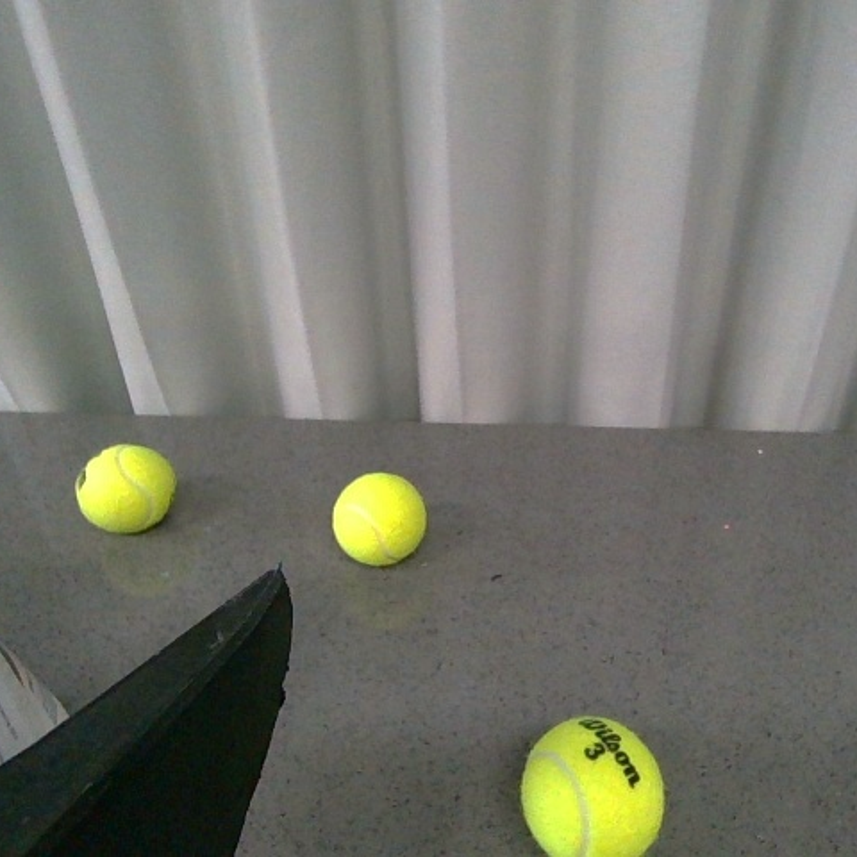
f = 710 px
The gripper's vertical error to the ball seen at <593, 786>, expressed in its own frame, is 227 mm down.
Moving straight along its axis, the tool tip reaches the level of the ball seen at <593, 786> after 122 mm.
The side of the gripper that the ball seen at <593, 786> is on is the right.
